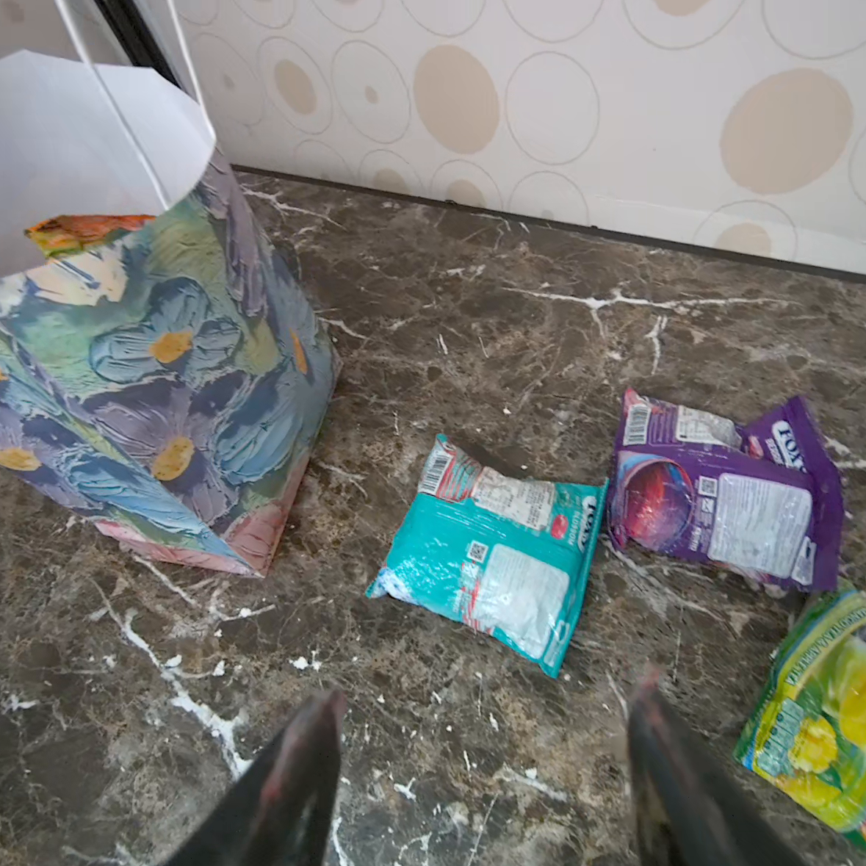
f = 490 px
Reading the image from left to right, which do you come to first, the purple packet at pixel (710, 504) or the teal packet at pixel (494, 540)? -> the teal packet
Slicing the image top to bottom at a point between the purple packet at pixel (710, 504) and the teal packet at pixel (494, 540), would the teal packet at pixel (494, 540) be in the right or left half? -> left
